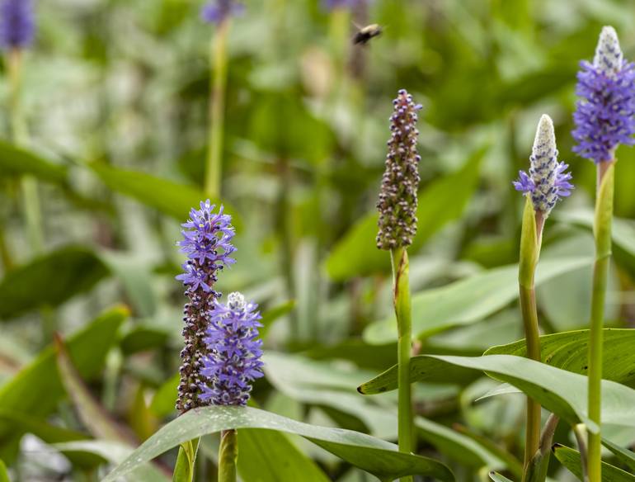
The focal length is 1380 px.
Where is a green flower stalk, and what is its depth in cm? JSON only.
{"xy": [400, 241], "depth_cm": 85.9}
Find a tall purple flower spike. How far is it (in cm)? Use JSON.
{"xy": [201, 292], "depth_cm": 81.9}
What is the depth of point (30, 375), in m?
1.243
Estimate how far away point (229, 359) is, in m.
0.806
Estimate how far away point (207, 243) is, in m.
0.823
